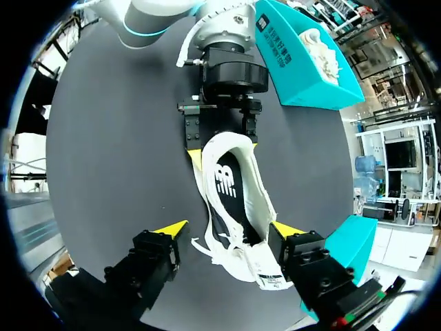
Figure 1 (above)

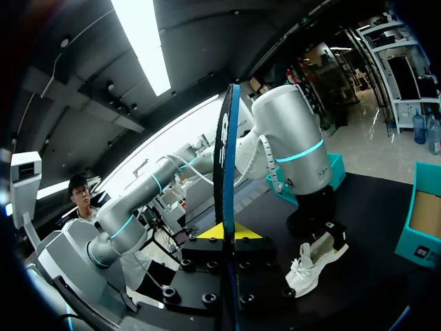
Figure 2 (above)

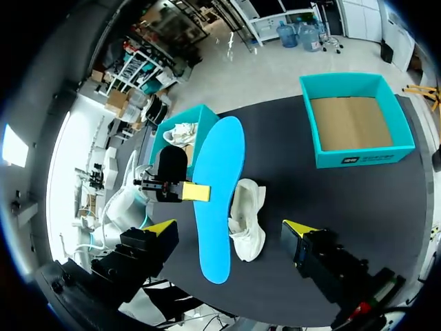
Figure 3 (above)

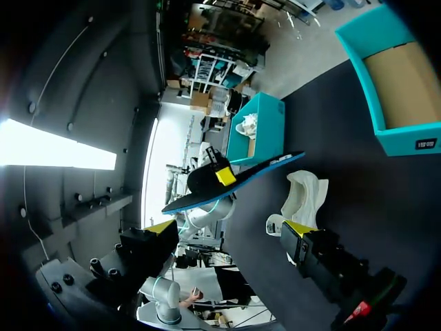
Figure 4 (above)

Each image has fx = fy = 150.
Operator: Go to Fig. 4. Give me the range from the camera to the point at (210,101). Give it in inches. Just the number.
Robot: 104.0
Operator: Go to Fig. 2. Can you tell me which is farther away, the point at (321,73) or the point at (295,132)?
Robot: point at (321,73)
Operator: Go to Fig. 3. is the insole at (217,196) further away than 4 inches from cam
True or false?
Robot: True.
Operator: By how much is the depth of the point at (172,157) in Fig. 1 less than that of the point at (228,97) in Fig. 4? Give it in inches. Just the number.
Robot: 55.2
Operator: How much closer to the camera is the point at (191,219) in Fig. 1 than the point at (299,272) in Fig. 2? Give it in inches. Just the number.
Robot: 2.6
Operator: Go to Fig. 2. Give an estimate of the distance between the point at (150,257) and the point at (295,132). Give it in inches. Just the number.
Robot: 144.3
